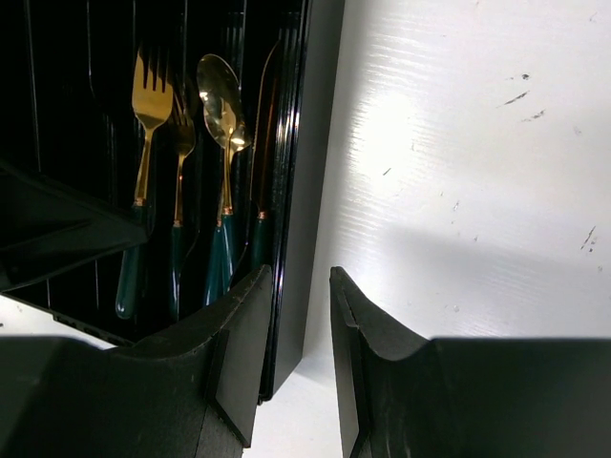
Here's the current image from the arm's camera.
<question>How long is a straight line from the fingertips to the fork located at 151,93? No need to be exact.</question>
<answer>About 17 cm.</answer>
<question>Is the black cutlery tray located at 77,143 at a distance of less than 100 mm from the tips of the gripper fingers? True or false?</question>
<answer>False.</answer>
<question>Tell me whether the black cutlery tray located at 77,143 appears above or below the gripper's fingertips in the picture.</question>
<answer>Above.</answer>
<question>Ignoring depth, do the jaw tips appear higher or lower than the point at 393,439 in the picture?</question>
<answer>Higher.</answer>
